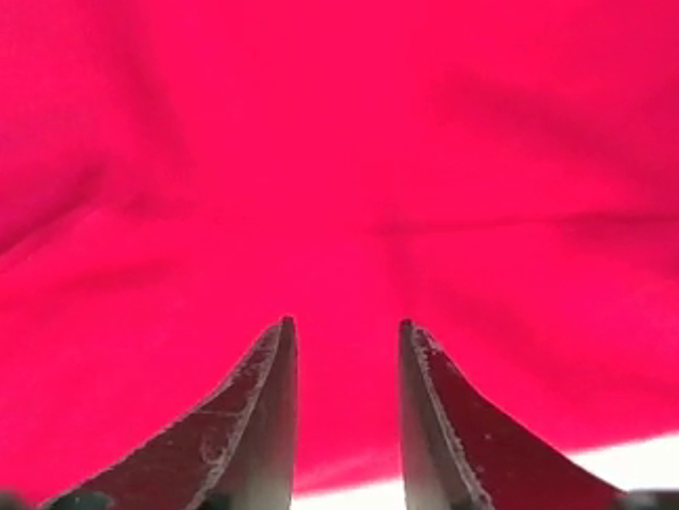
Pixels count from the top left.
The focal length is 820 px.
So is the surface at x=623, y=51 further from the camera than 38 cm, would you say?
no

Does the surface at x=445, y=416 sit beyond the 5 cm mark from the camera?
yes

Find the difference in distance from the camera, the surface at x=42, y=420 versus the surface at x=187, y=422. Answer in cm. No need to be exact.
14 cm

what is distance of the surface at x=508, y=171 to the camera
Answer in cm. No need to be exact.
22 cm

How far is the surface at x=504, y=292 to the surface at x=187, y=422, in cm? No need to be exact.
14 cm

